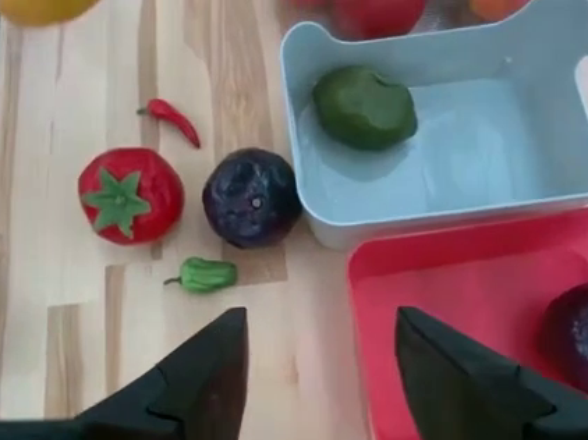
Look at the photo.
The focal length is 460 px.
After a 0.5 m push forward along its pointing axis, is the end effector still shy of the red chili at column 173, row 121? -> nope
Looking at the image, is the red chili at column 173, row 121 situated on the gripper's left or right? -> Left, judging by the image.
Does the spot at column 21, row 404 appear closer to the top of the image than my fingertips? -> Nope.
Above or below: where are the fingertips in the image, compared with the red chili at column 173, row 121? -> In the image, the fingertips are below the red chili at column 173, row 121.
